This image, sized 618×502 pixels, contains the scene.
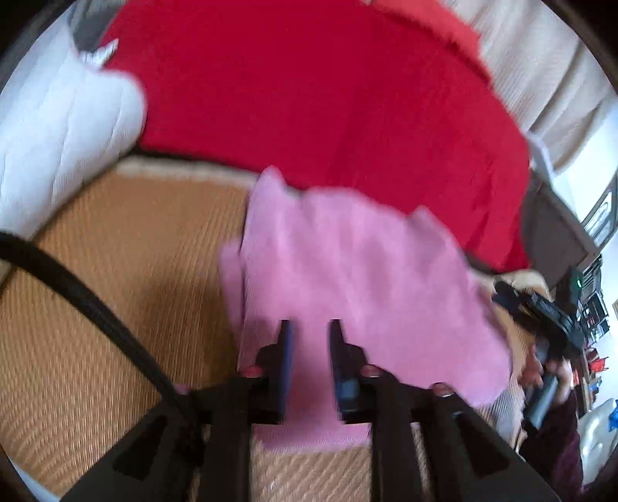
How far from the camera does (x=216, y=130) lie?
29.0 cm

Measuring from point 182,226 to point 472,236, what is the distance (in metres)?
0.562

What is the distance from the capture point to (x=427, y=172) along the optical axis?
0.383m

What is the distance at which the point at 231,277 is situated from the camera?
212 millimetres

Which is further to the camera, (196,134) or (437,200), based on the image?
(437,200)

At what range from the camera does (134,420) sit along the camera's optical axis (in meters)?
0.104

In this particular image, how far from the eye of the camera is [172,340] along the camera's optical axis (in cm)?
15.7

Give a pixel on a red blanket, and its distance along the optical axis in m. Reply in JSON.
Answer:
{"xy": [309, 97], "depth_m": 0.305}

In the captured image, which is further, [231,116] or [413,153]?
[413,153]

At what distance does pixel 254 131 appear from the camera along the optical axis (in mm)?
305

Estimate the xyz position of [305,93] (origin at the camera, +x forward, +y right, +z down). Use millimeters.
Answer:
(302, -3, -270)

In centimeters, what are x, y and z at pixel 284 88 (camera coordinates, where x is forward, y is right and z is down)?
(29.3, -3.5, -27.4)

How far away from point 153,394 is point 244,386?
0.358 ft

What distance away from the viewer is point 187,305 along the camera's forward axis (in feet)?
0.592

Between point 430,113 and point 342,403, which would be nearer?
point 342,403

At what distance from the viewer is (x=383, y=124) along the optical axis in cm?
34.2

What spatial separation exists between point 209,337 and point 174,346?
0.099 feet

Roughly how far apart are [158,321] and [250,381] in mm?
128
